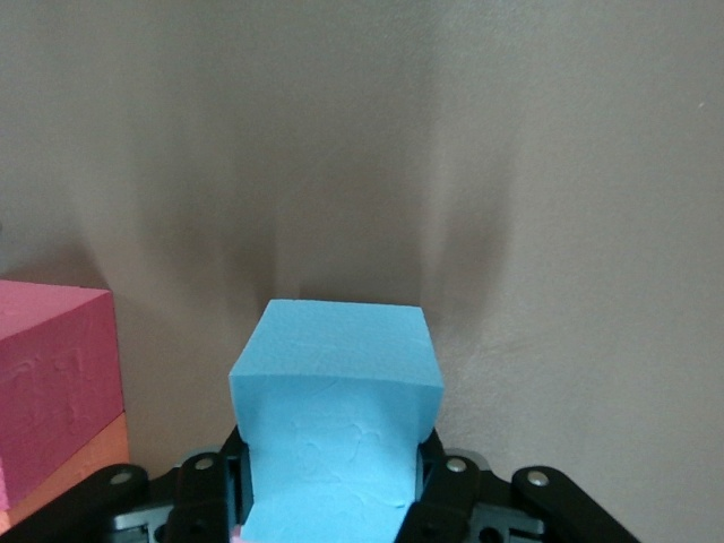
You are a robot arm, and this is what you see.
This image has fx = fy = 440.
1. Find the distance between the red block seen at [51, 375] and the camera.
around 16.0 centimeters
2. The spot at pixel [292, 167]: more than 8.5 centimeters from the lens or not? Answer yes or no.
yes
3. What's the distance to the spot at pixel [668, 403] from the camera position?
around 17.5 centimeters
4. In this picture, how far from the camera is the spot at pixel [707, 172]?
around 15.2 centimeters
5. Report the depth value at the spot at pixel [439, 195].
around 16.4 centimeters
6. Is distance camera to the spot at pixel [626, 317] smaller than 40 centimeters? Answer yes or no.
yes
